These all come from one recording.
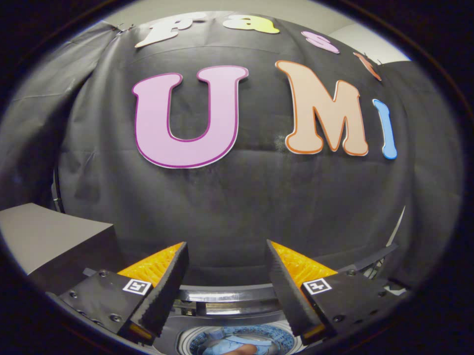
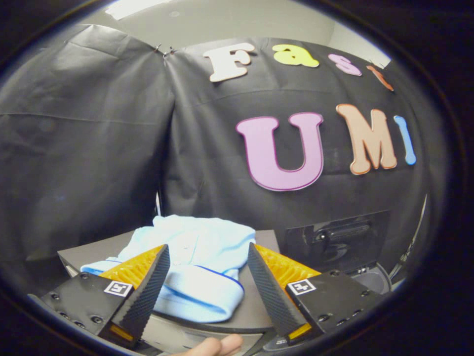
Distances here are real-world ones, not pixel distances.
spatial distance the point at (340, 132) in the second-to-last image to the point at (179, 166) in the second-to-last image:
42.3cm
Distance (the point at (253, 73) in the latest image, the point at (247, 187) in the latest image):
55.6cm
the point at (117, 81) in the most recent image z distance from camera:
34.4cm
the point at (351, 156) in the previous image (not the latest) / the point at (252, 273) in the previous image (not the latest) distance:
47.3cm
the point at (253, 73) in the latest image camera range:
55.6cm
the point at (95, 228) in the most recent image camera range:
27.9cm
